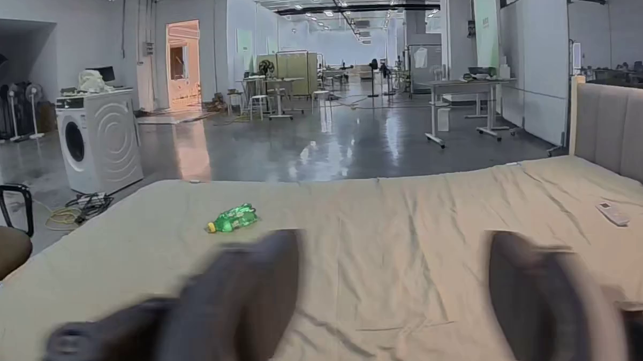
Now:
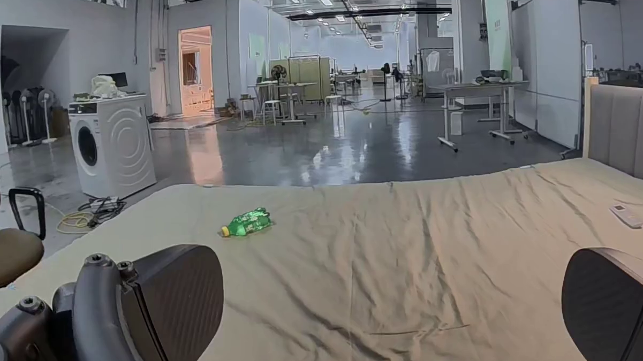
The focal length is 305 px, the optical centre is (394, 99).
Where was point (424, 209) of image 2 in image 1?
[411, 206]
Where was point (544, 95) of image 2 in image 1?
[531, 93]
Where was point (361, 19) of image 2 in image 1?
[349, 14]
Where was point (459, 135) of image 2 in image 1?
[446, 131]
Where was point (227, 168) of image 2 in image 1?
[214, 163]
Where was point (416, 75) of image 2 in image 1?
[404, 71]
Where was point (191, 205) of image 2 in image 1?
[178, 201]
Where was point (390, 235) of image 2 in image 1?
[375, 231]
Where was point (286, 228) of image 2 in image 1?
[272, 224]
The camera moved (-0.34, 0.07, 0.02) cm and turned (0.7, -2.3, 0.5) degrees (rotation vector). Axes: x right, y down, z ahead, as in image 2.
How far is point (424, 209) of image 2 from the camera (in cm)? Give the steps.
Match in image 1: (411, 206)
Lens distortion: small
Without the rotation = (411, 206) rotated by (-0.7, 2.3, -0.5) degrees = (424, 210)
Shift in y = 210 − 209 = 1 px, too small to triangulate
Estimated depth ≈ 94.6 cm
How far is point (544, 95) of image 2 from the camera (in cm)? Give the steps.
Match in image 1: (531, 93)
Lens distortion: too large to triangulate
Estimated depth ≈ 348.4 cm
